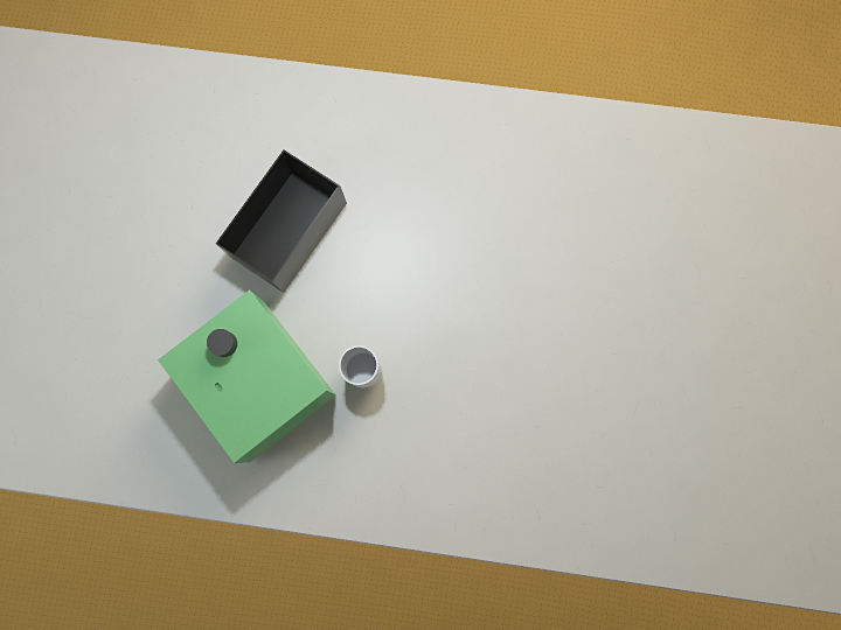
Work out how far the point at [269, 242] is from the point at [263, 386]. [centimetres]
20.4cm
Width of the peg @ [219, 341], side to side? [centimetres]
3.0cm
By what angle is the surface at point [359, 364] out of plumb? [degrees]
90 deg
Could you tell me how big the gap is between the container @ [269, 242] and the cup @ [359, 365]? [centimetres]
11.7cm
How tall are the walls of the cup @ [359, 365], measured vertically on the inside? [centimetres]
5.3cm
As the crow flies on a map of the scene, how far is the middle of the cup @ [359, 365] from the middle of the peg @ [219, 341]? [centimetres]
15.3cm
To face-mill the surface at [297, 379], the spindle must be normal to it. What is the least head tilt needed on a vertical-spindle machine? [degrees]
0 deg
